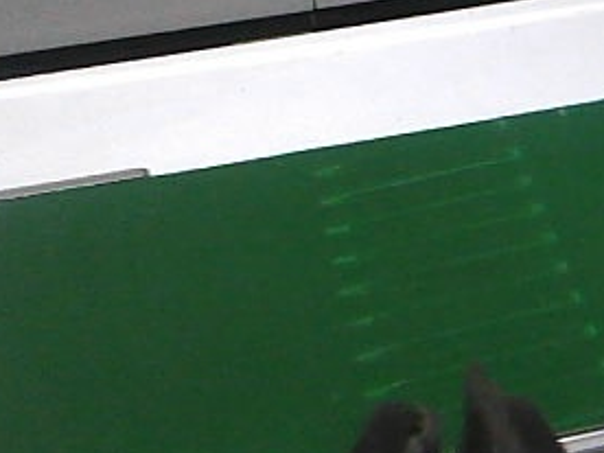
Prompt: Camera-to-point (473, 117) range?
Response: 53.2cm

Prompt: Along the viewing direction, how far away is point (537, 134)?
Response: 41.7cm

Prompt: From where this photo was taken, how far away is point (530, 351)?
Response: 34.8cm

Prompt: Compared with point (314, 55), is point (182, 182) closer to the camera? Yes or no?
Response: Yes

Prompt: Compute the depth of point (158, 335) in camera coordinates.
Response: 37.1cm

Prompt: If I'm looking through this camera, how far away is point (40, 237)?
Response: 40.8cm

